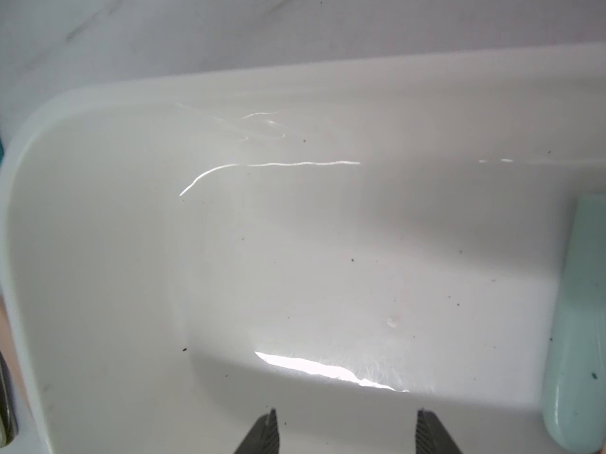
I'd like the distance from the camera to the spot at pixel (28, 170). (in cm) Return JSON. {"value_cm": 11.2}
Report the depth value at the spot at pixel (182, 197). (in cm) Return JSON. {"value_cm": 16.6}
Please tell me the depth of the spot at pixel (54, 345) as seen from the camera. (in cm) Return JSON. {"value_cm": 12.8}
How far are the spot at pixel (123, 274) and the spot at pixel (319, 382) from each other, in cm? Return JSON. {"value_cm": 10.1}
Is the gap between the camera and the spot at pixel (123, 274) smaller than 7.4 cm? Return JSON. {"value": false}
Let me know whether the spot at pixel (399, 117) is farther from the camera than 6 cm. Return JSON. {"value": true}
